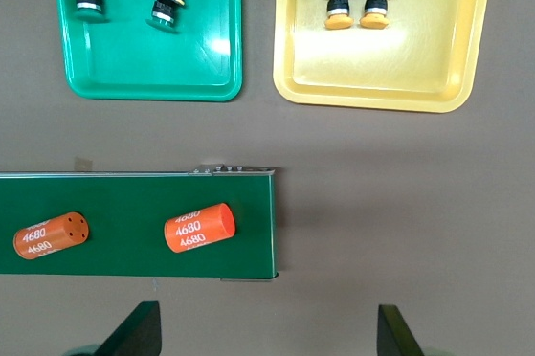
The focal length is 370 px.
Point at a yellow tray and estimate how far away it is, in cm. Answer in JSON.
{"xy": [390, 76], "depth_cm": 51.8}
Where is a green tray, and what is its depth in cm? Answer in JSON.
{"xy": [151, 76], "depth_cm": 53.5}
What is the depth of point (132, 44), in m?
0.528
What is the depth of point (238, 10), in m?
0.496
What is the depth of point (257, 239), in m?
0.517
